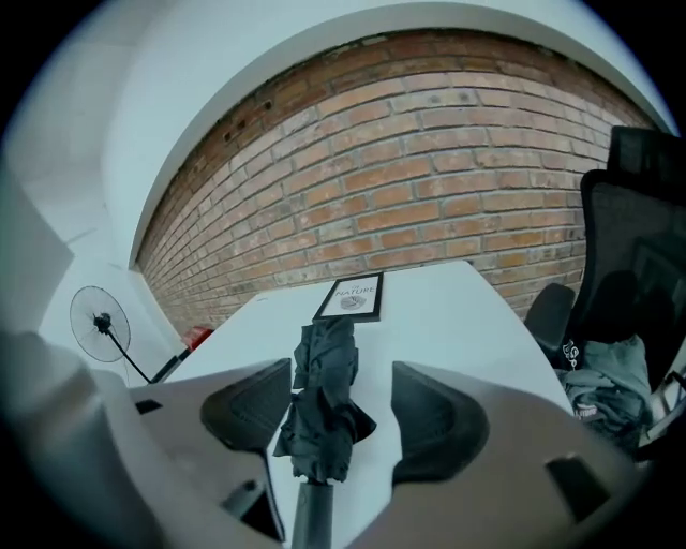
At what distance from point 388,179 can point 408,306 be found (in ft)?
1.05

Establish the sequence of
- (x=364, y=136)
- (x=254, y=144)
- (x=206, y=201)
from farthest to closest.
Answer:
(x=206, y=201) → (x=254, y=144) → (x=364, y=136)

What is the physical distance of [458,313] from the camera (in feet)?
0.83

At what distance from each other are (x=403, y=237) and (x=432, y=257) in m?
0.10

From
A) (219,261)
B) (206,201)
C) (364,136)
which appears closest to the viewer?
(364,136)

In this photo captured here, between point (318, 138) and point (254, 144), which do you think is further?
point (254, 144)

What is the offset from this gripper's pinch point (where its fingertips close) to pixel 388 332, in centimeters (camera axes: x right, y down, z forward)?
(8.7, 4.3, 16.4)

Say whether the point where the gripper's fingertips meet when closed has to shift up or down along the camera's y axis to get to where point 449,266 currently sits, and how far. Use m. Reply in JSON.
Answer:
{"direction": "up", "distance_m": 0.086}

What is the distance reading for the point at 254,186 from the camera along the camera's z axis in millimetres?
464

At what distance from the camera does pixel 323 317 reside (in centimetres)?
35.3

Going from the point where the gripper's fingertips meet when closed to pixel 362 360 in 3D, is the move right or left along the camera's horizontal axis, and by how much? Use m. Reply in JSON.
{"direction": "right", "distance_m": 0.038}

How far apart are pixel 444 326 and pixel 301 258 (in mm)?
461

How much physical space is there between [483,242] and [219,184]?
0.93 metres

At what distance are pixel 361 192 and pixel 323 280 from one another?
1.016 feet

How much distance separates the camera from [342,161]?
37.9 centimetres

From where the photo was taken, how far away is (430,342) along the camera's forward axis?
0.736 ft

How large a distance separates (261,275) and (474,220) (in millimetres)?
761

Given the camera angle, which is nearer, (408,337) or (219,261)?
(408,337)

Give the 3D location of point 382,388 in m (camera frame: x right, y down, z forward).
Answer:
(0.051, 0.145, 0.186)

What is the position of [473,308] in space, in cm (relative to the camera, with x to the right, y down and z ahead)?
(24.0, 5.5, 25.0)

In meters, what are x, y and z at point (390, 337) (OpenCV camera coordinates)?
(0.081, 0.100, 0.261)

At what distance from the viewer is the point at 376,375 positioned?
8.07 inches

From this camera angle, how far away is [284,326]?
387 millimetres

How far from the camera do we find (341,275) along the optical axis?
1.752ft

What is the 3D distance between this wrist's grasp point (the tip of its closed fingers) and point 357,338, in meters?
0.18

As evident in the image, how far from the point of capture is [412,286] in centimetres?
37.3

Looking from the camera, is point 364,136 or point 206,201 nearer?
point 364,136
